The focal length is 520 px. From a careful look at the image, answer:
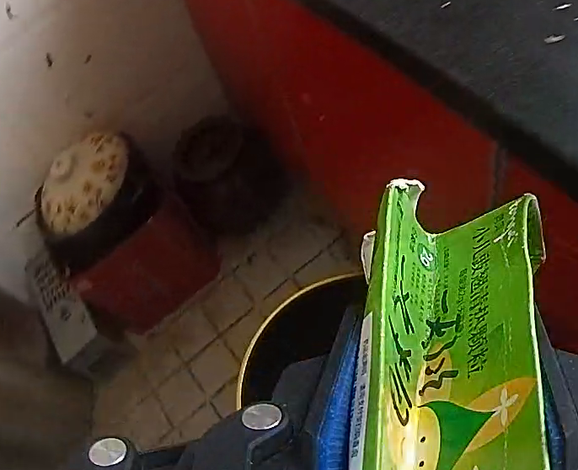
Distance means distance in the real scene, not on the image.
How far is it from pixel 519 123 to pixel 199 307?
970 mm

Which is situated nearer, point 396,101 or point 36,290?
point 396,101

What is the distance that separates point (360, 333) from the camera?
0.106m

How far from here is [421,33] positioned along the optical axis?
26.0cm

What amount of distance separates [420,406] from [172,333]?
106.0 cm

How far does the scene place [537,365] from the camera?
0.084 metres

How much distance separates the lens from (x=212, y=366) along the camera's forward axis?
1040mm

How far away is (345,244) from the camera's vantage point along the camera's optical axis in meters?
1.081

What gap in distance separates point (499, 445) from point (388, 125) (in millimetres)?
403

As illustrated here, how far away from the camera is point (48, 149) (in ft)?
3.239

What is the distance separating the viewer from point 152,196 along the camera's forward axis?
92.9 centimetres

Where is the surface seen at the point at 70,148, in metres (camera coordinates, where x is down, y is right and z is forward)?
(-0.154, -0.438, 0.948)

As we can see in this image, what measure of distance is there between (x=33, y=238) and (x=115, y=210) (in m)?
0.354

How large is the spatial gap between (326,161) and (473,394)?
26.91 inches

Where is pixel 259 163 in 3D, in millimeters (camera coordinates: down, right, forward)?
(-144, -63, 1062)

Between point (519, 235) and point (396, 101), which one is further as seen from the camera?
point (396, 101)

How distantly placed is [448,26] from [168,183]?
3.029 feet

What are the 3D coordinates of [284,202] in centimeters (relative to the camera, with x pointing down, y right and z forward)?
(-7.2, -1.1, 117.5)

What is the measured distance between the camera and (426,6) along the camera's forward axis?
0.270m

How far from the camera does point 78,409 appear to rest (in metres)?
1.020

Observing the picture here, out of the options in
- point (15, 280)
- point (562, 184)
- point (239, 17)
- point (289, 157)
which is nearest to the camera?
point (562, 184)

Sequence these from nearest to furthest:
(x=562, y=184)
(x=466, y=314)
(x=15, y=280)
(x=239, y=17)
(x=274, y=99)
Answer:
1. (x=466, y=314)
2. (x=562, y=184)
3. (x=239, y=17)
4. (x=274, y=99)
5. (x=15, y=280)

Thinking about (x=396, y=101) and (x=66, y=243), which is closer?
(x=396, y=101)
